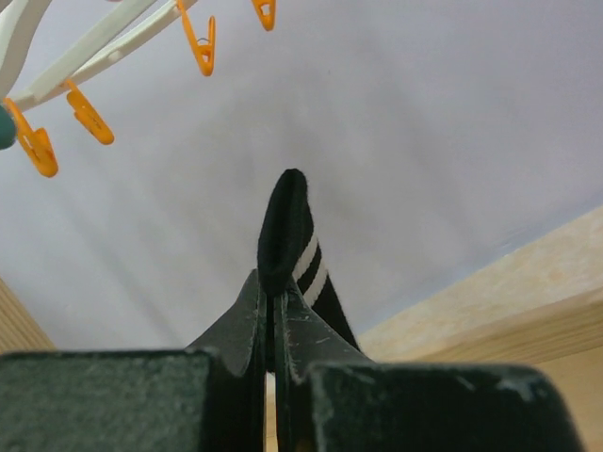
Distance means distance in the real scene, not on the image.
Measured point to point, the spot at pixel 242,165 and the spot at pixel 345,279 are 217 millimeters apart.
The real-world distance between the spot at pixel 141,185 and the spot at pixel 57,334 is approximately 286 millimeters.
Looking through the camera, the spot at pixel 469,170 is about 548 millimeters away.
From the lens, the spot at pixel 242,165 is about 544 millimeters away.
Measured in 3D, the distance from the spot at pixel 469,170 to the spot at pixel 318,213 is 205 millimeters.
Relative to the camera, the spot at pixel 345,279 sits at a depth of 591 millimeters.
